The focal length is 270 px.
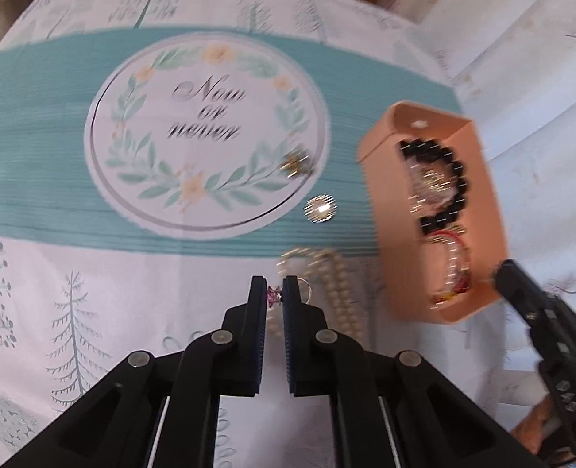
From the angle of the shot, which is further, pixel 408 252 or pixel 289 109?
pixel 289 109

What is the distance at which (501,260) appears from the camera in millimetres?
204

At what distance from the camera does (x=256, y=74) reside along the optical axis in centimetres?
21.3

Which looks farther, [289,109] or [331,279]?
[289,109]

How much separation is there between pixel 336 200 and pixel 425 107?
11.9 centimetres

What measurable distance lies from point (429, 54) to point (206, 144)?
1.249 feet

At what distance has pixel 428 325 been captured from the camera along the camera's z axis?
0.207 m

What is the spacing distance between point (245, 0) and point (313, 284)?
0.328 meters

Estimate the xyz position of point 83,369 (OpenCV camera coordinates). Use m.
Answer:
(-0.136, 0.097, 0.129)

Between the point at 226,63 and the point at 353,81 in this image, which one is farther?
the point at 353,81

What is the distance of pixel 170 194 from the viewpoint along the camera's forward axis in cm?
17.2

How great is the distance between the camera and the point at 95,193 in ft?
0.511

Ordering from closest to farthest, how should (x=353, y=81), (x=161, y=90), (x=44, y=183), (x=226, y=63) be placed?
(x=44, y=183), (x=161, y=90), (x=226, y=63), (x=353, y=81)

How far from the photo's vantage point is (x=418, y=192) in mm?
214

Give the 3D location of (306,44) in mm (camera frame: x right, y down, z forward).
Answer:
(22, -201, 240)

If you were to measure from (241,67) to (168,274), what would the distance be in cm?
18.7

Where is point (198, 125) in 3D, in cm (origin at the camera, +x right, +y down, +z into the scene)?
(-6.8, -8.2, 18.8)

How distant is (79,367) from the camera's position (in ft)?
0.420

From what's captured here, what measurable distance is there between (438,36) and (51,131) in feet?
2.407

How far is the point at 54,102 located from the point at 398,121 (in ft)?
1.044

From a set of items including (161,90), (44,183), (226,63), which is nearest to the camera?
(44,183)

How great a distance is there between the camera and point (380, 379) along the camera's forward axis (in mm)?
65

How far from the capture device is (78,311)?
5.39 inches
